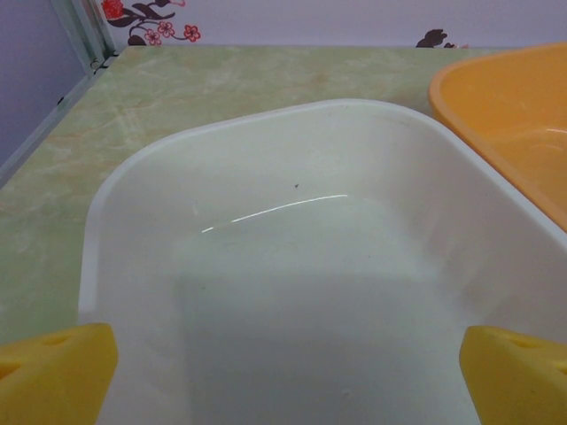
Does the orange tray at (502, 101) come after or before the image centre in a right-to-left scan? -> before
Moving the orange tray at (502, 101) away from the photo's centre by pulling: which side is the puller on, left or right? -> right
